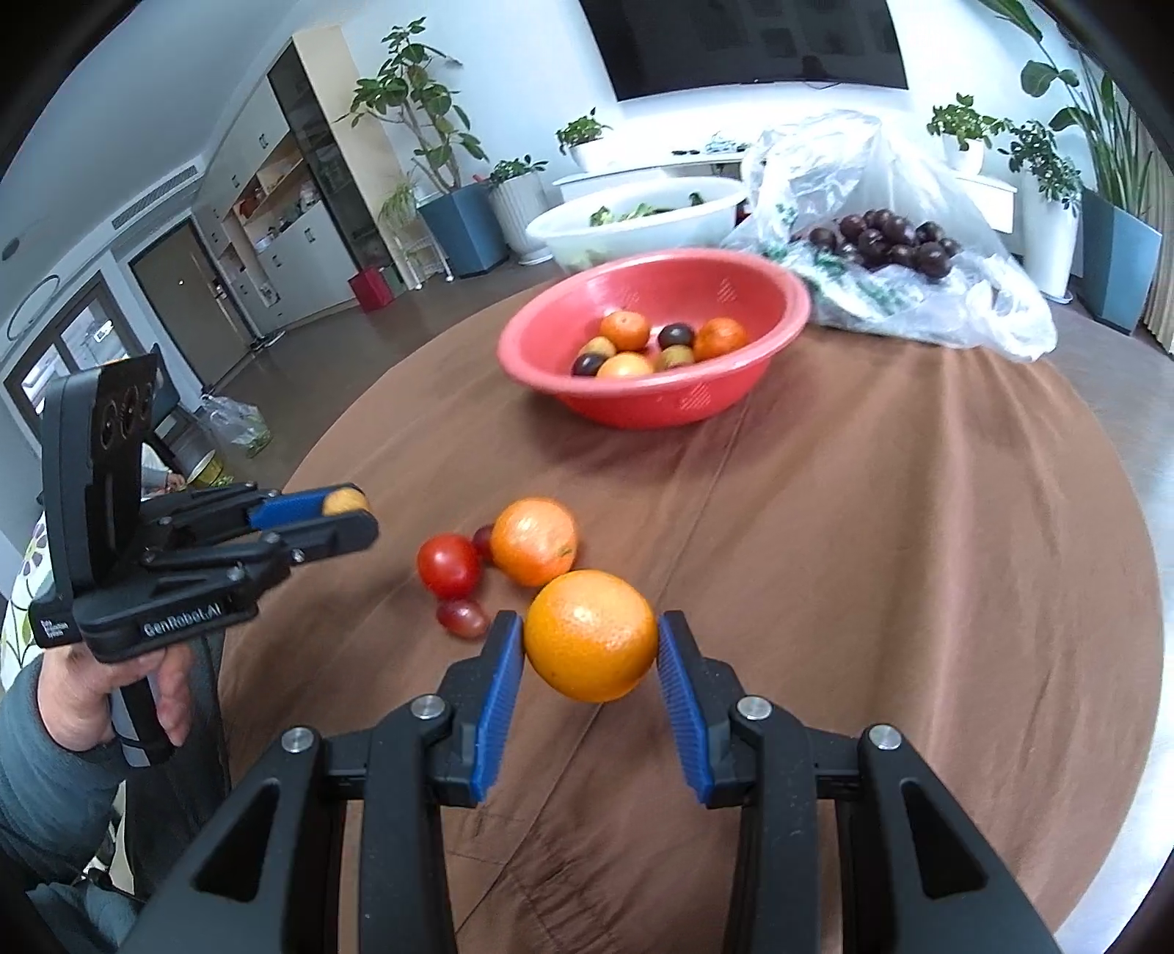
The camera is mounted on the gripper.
(1) With x increasing toward the image's left edge, which of the tomato @ (446, 561) or the tangerine @ (719, 336) has the smaller x?
Solution: The tangerine.
(2) Looking from the camera, on which side of the tangerine @ (719, 336) would you find the tomato @ (446, 561), right or left?
Solution: Left.
(3) Pulled directly away from the camera, would the orange fruit @ (588, 634) lead the way ahead of the tomato @ (446, 561)?
Solution: No.
(4) Would the lens need a longer focus distance for the tomato @ (446, 561) than for the orange fruit @ (588, 634)?
Solution: Yes.
